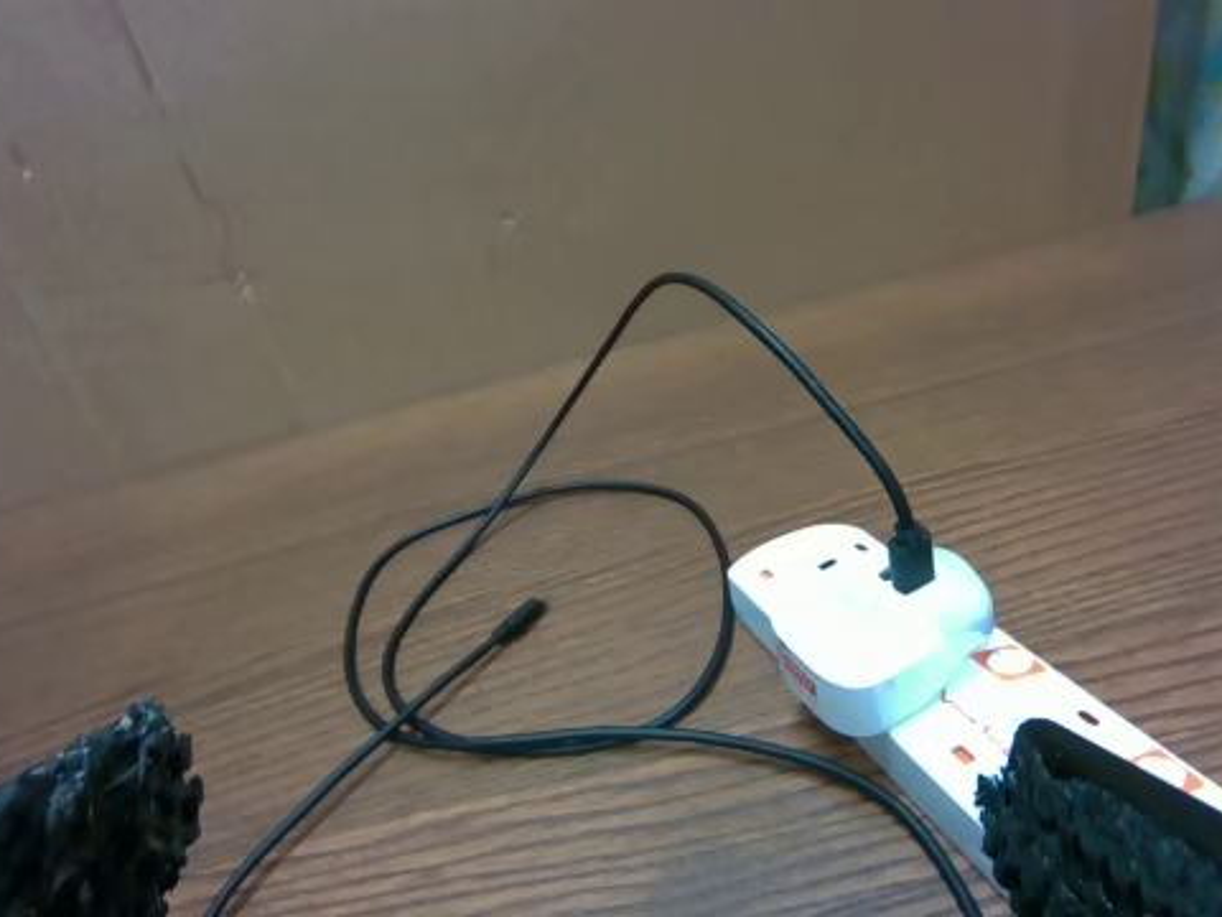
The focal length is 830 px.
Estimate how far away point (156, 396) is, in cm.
60.7
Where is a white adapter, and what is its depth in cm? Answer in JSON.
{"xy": [905, 671], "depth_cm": 25.3}
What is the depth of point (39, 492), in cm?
62.9
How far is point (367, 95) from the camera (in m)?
0.54
